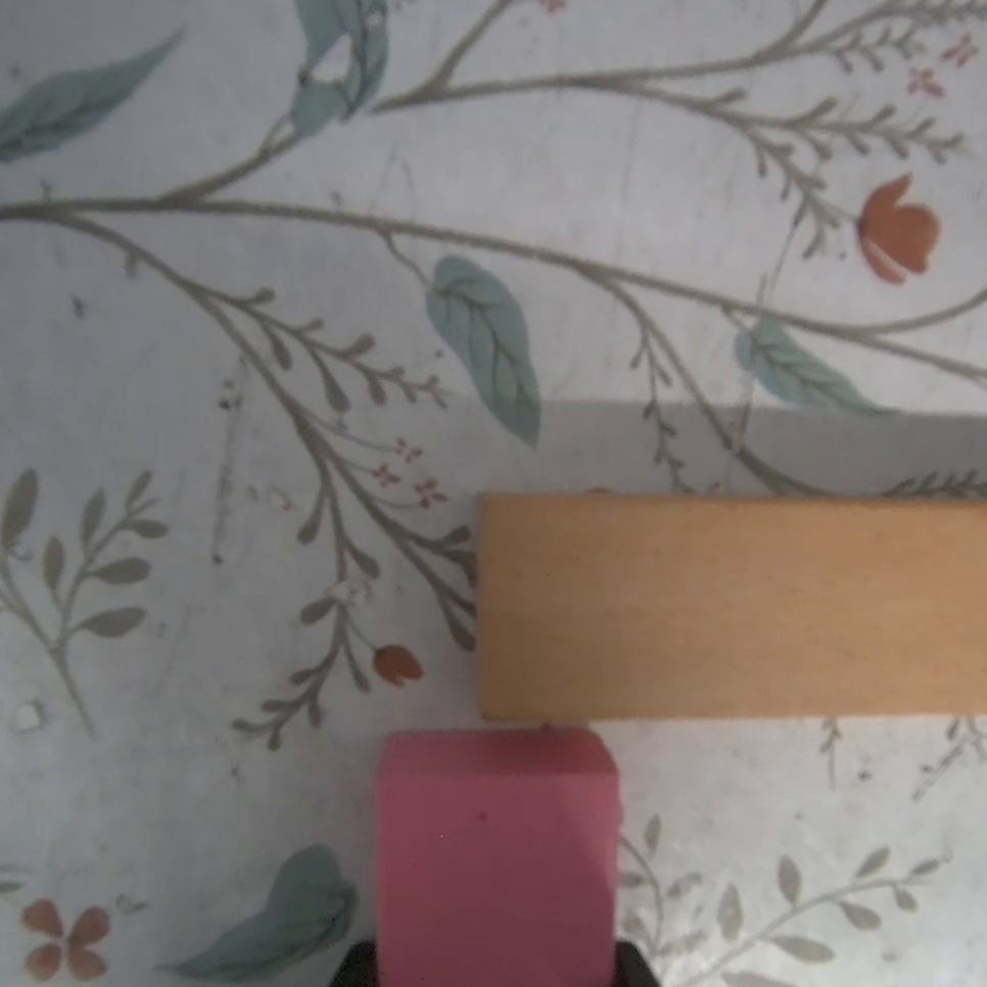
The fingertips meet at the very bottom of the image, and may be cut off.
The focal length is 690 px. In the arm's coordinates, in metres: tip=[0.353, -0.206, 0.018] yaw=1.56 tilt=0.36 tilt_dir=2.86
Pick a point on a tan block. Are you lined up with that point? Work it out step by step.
Tan block: at (788, 607)
Where the gripper would land: (490, 975)
Gap right in the picture ≈ 0.033 m
Gap up in the picture ≈ 0.049 m
Picture right, in the arm's axes = (cos(yaw), sin(yaw)) = (cos(1.56), sin(1.56)) = (0.011, 1.000)
Picture up, in the arm's axes = (-sin(yaw), cos(yaw)) = (-1.000, 0.011)
Move = gap right × picture right + gap up × picture up = 0.033 × (0.011, 1.000) + 0.049 × (-1.000, 0.011) = (-0.049, 0.034) m
New position = tip + move = (0.353, -0.206) + (-0.049, 0.034) = (0.304, -0.172) m
Distance to move = √((-0.049)² + 0.034²) = 0.060 m
Lined up (within 0.02 m)? 0.060 ≥ 0.02, so no
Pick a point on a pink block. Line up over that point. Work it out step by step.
Pink block: at (490, 858)
Where the gripper would land: (490, 975)
Gap right in the picture ≈ -0.001 m
Gap up in the picture ≈ 0.023 m
Picture right, in the arm's axes = (cos(yaw), sin(yaw)) = (cos(1.56), sin(1.56)) = (0.011, 1.000)
Picture up, in the arm's axes = (-sin(yaw), cos(yaw)) = (-1.000, 0.011)
Move = gap right × picture right + gap up × picture up = -0.001 × (0.011, 1.000) + 0.023 × (-1.000, 0.011) = (-0.023, -0.001) m
New position = tip + move = (0.353, -0.206) + (-0.023, -0.001) = (0.330, -0.207) m
Distance to move = √((-0.023)² + (-0.001)²) = 0.023 m
Lined up to begin with (within 0.02 m)? 0.023 ≥ 0.02, so no
